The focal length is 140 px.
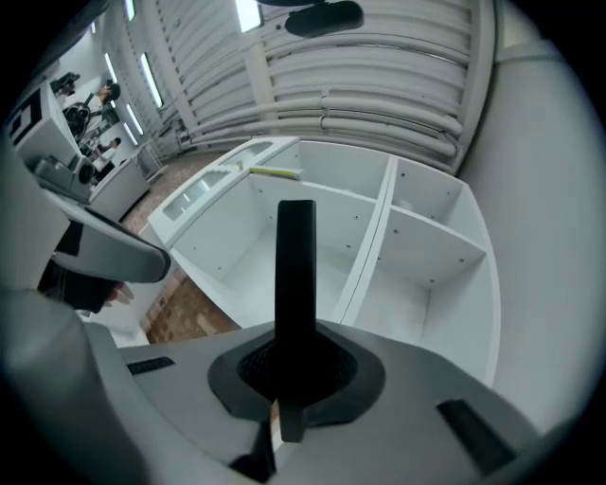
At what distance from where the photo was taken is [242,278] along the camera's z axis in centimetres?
47.8

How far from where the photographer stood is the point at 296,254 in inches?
3.41

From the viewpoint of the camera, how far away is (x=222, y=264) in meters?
0.450

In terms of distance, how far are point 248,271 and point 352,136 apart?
3.931 feet

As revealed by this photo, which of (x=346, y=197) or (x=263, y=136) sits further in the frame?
(x=263, y=136)

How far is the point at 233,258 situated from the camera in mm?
487

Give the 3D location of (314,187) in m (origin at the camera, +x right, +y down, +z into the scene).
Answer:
(0.028, -0.139, 0.331)

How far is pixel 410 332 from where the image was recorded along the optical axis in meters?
0.319

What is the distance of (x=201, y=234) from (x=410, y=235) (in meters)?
0.529

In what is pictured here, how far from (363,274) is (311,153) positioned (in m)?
0.580

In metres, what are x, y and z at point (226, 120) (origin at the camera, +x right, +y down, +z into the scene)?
(-0.883, -1.437, 1.234)

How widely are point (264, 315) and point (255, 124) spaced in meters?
1.679

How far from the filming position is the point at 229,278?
481 millimetres

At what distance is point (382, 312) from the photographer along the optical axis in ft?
1.204

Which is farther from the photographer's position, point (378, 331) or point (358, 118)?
point (358, 118)

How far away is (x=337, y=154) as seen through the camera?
20.36 inches

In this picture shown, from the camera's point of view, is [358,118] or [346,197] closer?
[346,197]

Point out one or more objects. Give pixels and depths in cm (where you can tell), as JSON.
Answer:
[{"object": "shelf", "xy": [417, 238], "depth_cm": 27.6}, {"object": "ribbed white ceiling", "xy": [379, 86]}]
